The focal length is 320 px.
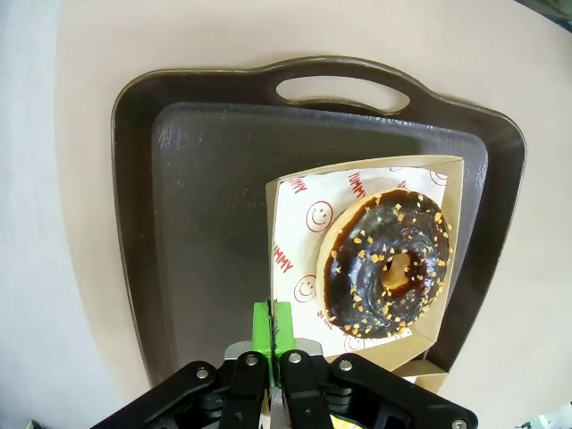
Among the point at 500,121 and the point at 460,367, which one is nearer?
the point at 500,121

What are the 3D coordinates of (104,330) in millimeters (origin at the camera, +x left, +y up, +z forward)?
(170, -105, 269)

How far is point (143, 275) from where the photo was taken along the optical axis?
0.235 m

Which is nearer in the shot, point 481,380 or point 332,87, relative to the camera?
point 332,87

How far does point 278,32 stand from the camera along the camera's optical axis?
0.617 feet

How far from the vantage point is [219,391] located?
0.293 feet

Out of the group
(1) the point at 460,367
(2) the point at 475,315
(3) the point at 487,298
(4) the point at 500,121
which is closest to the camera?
(4) the point at 500,121

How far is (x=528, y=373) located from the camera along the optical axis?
33.1 cm

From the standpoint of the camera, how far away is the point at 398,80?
0.170 metres

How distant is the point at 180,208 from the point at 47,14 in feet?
0.654

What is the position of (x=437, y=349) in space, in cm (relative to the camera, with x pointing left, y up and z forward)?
(-15.5, -12.7, 27.6)

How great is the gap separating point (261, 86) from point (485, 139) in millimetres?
172

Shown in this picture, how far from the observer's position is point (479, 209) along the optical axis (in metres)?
0.233

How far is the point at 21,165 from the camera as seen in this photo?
210 mm

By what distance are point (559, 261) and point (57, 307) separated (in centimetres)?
53.0

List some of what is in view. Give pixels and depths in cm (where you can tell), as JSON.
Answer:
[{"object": "cardboard box", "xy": [452, 192], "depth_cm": 18.9}, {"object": "chocolate donut", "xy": [386, 264]}]

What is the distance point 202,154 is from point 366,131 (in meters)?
0.114

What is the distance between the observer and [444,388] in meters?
0.320
